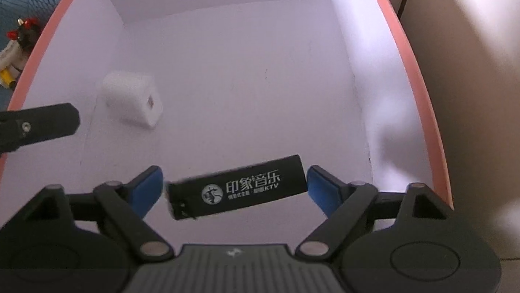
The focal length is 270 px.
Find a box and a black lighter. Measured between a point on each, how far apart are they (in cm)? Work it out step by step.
Box: at (377, 55), depth ≈ 18.5 cm
Black lighter: at (236, 187), depth ≈ 12.1 cm
Gap in the image plane ≈ 13.4 cm
Depth gap = 18.5 − 12.1 = 6.4 cm
Distance = √(gap in the image plane² + depth gap²) = √(13.4² + 6.4²) = 14.8 cm
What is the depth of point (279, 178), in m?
0.123
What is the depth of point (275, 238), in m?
0.182
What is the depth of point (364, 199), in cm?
8.0
